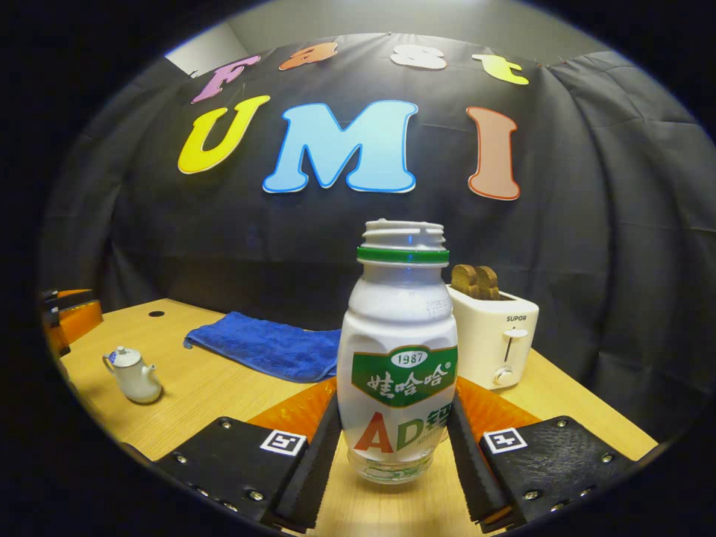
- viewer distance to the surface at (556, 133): 38.9 cm
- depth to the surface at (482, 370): 26.9 cm
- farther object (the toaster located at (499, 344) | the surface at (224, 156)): The surface at (224, 156)
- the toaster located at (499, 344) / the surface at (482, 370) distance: 5.0 cm
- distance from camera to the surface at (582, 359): 38.4 cm
